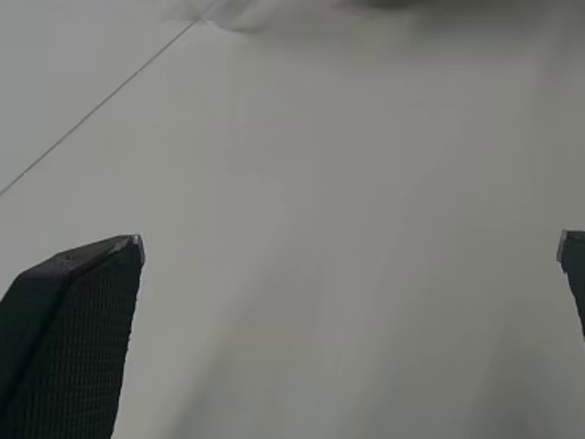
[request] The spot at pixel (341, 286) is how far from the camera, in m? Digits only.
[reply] 0.178
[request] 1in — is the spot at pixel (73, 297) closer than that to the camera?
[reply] nope
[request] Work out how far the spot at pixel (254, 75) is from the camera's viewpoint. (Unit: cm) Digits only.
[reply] 26.7
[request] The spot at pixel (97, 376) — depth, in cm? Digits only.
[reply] 8.3
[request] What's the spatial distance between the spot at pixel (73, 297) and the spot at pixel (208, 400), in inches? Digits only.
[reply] 3.7
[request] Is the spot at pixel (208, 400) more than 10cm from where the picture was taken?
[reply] yep
